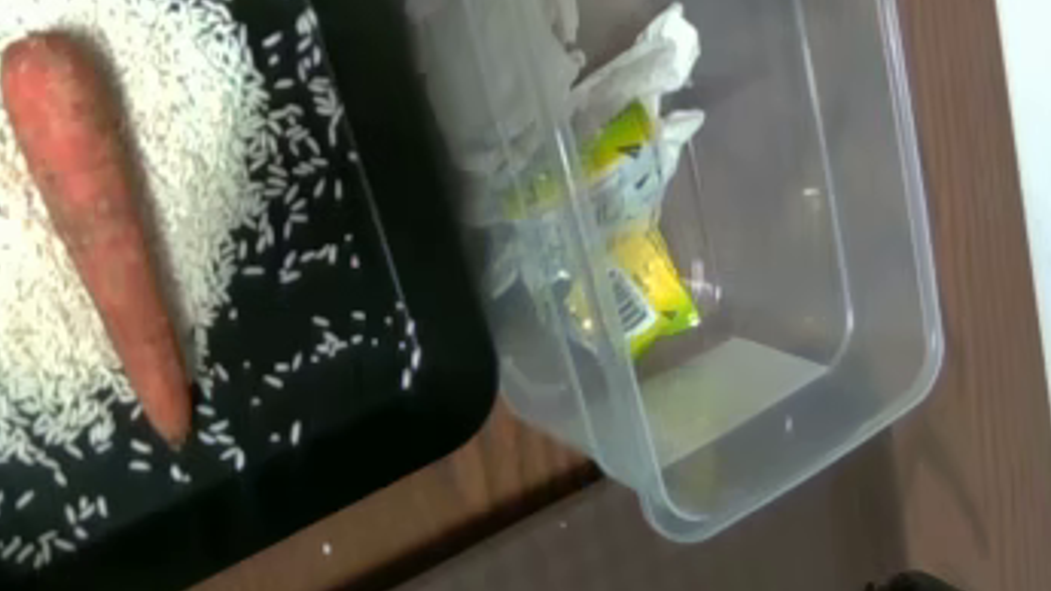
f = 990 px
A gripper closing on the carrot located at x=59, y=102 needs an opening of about 23 mm.
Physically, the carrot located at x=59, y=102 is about 125 mm in length.
